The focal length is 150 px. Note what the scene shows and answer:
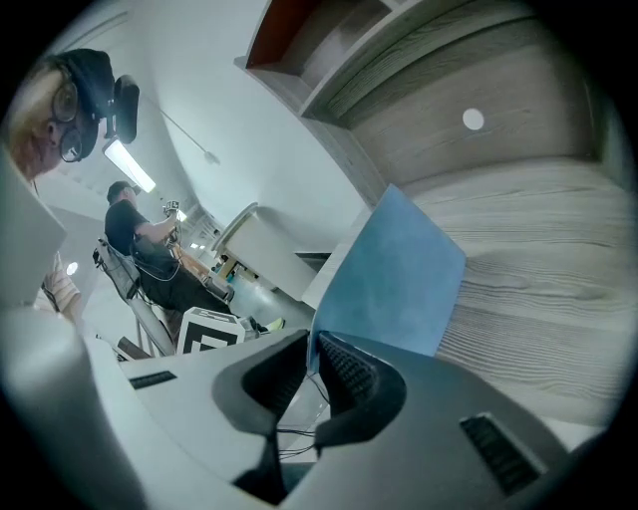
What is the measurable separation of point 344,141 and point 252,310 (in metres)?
1.96

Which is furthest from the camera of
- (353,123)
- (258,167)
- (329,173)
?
(258,167)

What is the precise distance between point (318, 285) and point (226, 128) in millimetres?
998

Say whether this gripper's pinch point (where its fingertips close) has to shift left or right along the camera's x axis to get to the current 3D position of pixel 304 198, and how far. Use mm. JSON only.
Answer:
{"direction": "left", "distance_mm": 66}

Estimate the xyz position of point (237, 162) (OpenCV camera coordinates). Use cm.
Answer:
(-54.3, -64.0, 85.6)

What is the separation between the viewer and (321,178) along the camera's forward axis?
61.6cm

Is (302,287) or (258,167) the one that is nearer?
(258,167)

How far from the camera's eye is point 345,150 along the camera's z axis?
1.167ft

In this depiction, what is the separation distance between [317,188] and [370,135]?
1.190 ft

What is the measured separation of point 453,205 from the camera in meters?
0.23

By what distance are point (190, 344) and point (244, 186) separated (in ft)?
4.02

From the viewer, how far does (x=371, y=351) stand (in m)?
0.07

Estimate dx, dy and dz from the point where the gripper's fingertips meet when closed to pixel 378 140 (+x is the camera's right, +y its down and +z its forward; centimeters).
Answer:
(17.7, -38.1, 24.1)

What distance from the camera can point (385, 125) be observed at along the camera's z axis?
30.0 cm

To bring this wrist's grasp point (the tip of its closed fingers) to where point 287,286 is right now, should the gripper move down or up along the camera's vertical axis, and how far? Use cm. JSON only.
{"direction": "down", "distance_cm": 14.8}

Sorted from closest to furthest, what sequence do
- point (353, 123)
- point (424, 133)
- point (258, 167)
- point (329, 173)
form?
point (424, 133)
point (353, 123)
point (329, 173)
point (258, 167)

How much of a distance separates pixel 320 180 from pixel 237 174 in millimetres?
759

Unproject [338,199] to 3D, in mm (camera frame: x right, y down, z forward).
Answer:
(94, -262, 659)

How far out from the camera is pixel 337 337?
0.09 meters

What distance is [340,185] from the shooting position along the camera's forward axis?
589 mm

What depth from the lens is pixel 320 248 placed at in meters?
1.15

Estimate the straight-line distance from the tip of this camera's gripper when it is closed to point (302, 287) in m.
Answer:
0.94

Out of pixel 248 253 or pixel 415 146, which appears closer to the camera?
pixel 415 146

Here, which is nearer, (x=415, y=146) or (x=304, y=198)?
(x=415, y=146)

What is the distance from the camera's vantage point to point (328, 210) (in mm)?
762

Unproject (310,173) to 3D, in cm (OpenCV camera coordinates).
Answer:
(-3.3, -37.3, 62.4)

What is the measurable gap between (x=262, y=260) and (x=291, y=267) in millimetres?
193
